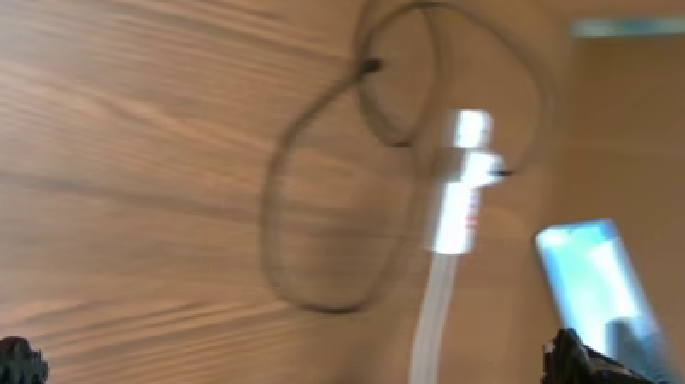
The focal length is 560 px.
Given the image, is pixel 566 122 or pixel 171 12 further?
pixel 566 122

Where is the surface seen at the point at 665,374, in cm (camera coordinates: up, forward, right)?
(-14.0, 45.2, 24.8)

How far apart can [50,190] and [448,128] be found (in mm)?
558

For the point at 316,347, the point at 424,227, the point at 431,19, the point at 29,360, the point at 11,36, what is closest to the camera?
the point at 29,360

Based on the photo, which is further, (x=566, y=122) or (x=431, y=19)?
(x=566, y=122)

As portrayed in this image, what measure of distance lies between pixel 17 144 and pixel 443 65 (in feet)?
1.837

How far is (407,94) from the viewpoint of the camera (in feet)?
2.350

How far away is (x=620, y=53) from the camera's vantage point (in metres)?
1.077

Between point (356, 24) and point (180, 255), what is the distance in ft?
1.057

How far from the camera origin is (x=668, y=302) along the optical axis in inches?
38.33

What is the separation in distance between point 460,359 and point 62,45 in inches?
30.54

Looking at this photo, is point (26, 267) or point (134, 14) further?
point (134, 14)

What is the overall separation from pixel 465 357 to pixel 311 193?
49.7 centimetres

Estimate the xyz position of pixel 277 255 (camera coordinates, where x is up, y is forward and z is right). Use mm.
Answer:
(-66, 582, -69)

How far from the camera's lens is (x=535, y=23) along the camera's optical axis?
97.1 centimetres

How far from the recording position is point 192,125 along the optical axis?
18.83 inches

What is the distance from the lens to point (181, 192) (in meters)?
0.479

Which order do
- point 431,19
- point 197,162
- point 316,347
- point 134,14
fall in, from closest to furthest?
point 134,14, point 197,162, point 316,347, point 431,19

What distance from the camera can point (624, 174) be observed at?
1042 mm

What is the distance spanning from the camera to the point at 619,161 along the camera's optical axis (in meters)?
1.051

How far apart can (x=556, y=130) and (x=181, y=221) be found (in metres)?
0.847

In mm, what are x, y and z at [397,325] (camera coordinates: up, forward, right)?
(-182, 775, 73)

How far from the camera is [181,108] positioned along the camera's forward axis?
46.7 cm
